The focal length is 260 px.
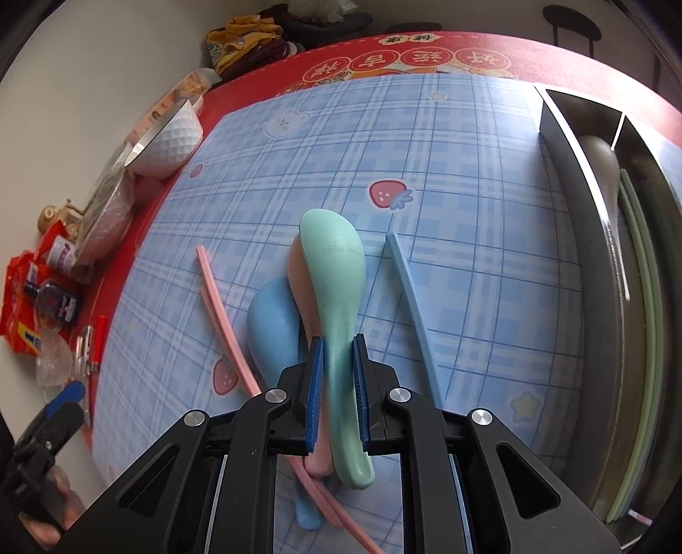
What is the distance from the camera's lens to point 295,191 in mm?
192

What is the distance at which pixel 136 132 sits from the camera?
414mm

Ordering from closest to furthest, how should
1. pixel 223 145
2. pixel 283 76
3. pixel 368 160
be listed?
1. pixel 368 160
2. pixel 223 145
3. pixel 283 76

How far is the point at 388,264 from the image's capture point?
0.142 m

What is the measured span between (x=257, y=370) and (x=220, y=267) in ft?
0.296

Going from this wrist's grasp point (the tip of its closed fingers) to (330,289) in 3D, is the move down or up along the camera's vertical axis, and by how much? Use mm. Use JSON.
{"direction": "up", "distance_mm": 34}

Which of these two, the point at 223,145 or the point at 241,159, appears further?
the point at 223,145

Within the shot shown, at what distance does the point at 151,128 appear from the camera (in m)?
0.324

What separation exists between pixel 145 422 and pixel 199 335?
116 millimetres

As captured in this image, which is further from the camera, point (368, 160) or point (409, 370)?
point (368, 160)

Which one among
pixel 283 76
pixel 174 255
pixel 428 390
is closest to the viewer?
pixel 428 390

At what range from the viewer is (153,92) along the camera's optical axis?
1.589 ft

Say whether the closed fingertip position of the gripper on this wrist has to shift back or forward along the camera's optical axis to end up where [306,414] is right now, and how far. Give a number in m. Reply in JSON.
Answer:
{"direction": "back", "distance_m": 0.058}

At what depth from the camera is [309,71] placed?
302 mm

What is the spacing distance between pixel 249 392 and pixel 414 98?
268 mm

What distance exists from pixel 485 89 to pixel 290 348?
275 mm

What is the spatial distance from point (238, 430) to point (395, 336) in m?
0.087

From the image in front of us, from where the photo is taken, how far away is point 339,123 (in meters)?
0.210

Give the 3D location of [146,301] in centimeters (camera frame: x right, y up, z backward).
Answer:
(-20.0, -1.9, -22.6)

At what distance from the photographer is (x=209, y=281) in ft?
0.582

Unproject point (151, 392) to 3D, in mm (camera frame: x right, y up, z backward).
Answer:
(-165, -97, -177)

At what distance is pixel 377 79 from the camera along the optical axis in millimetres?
226

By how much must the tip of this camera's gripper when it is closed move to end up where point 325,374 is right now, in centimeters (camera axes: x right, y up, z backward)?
(-0.6, -0.5, 1.4)

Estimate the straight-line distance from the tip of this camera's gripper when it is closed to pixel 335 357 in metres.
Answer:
0.014

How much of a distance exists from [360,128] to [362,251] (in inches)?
5.07

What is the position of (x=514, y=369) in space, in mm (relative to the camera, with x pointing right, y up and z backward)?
(83, -40, -97)

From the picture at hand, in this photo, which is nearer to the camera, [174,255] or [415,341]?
[415,341]
